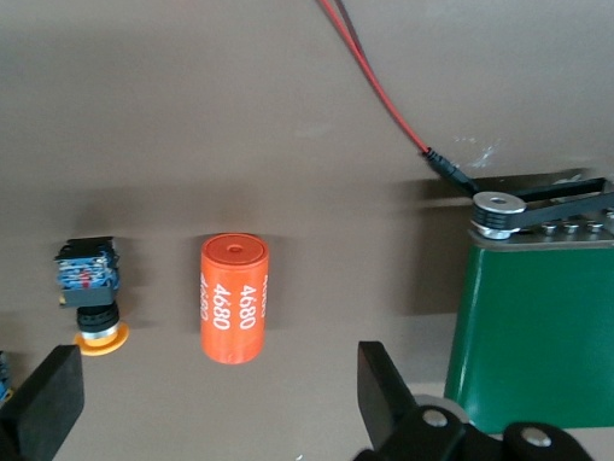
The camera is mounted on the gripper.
Give me a length estimate for the orange cylinder seen at (233,258). A rough figure will do.
Answer: Roughly 4 inches
Let me know whether the orange cylinder seen at (233,258) exceeds 0.8 inches in width.
Answer: Yes
What depth would a depth sensor at the camera report for the orange cylinder seen at (233,258)? A rough figure will do.
Answer: Roughly 12 inches
